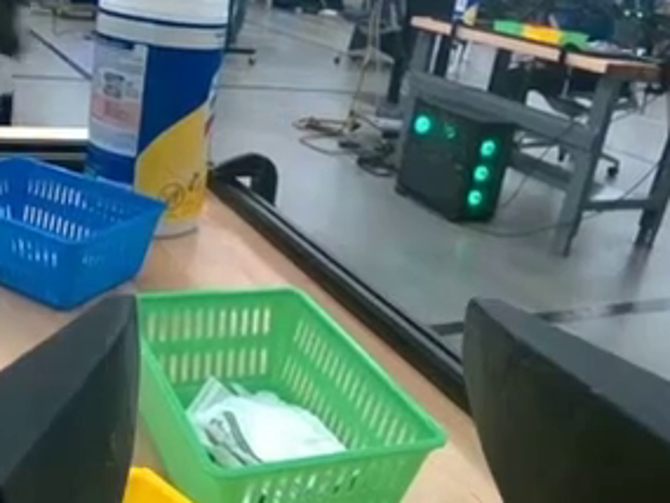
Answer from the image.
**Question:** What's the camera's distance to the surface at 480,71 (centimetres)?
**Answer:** 353 centimetres.

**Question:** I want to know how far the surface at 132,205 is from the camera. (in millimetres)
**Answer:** 586 millimetres.

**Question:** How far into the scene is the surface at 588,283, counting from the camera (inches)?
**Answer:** 114 inches.

